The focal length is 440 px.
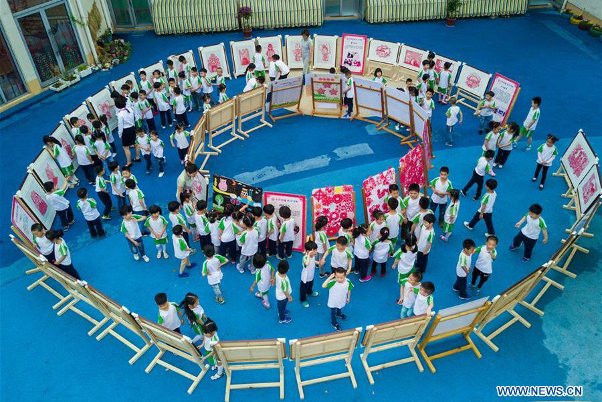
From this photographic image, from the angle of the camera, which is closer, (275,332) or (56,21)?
(275,332)

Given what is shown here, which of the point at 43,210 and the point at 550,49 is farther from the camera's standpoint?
the point at 550,49

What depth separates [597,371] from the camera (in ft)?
25.3

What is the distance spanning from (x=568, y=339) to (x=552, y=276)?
1.70 metres

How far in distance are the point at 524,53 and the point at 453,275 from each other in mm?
13225

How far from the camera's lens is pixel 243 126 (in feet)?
48.5

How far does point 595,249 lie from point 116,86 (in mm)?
14163

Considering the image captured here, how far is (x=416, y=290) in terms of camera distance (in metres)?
7.80

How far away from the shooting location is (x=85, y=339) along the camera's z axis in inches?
336

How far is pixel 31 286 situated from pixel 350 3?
63.5 feet

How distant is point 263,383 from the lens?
764 centimetres

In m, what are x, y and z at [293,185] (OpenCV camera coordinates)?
(-0.19, -0.42, 12.09)

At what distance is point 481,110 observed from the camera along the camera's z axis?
534 inches

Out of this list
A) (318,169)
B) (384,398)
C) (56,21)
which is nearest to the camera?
(384,398)

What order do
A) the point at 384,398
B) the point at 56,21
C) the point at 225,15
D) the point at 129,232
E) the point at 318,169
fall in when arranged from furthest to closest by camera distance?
1. the point at 225,15
2. the point at 56,21
3. the point at 318,169
4. the point at 129,232
5. the point at 384,398

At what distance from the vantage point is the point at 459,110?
12773mm

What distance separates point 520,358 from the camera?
802 cm

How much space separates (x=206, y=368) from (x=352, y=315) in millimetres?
2976

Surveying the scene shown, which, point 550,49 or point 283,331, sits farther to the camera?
point 550,49

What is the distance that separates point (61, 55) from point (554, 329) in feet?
62.6

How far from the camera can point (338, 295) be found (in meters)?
7.83

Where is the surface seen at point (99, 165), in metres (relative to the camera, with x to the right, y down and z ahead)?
(-5.03, -0.88, 10.93)

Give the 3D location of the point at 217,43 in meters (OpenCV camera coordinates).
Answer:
(-3.82, -7.17, 19.91)
